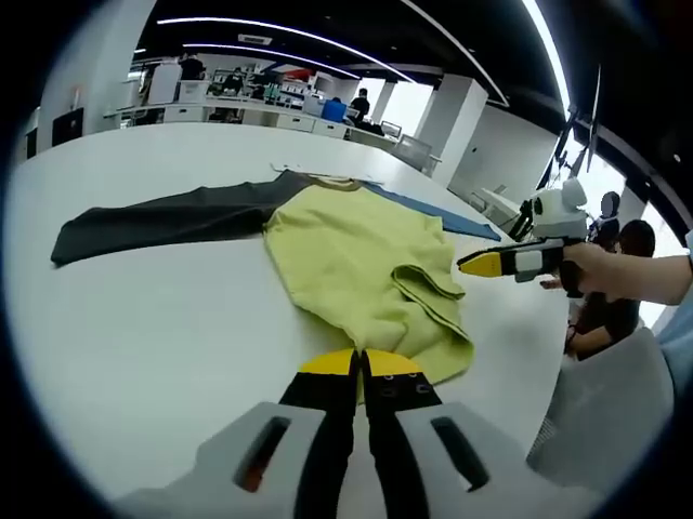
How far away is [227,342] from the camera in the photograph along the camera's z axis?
13.0 cm

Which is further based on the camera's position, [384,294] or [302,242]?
[302,242]

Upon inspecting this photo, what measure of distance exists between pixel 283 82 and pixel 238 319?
5.995 m

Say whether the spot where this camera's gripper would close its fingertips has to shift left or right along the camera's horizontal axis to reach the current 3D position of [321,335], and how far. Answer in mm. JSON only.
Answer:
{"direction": "left", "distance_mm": 24}

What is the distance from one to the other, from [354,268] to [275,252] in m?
0.082

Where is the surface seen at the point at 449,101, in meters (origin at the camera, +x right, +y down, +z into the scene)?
(1.744, -2.879, 3.312)

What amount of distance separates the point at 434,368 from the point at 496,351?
0.106 meters

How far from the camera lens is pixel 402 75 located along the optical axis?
4.286 m

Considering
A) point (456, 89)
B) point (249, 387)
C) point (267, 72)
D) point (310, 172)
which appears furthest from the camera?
point (267, 72)

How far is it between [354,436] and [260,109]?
245.6 cm

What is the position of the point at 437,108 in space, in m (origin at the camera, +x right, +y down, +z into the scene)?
(1.560, -2.807, 3.541)

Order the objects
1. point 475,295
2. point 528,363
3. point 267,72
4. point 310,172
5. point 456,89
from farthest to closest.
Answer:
point 267,72
point 456,89
point 310,172
point 475,295
point 528,363

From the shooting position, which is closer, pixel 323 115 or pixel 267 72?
pixel 323 115

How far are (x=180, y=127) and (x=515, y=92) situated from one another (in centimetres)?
480.4

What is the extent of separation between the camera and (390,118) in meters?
5.136

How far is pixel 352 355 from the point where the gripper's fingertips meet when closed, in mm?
19

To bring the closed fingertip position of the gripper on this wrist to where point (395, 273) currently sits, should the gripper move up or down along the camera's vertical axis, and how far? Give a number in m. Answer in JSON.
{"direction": "up", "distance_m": 0.031}

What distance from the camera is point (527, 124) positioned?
3.156 meters

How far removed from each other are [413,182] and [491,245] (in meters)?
0.351

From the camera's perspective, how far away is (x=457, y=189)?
15.385 ft

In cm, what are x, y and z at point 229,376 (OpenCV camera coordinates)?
(-8.0, 7.7, 11.2)

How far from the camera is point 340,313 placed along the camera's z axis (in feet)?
0.567

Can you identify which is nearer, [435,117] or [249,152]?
[249,152]

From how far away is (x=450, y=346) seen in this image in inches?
7.27

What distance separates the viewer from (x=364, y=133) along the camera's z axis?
98.15 inches

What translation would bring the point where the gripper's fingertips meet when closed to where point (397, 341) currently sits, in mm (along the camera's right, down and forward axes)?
(34, 17, 43)

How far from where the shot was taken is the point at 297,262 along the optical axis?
219 mm
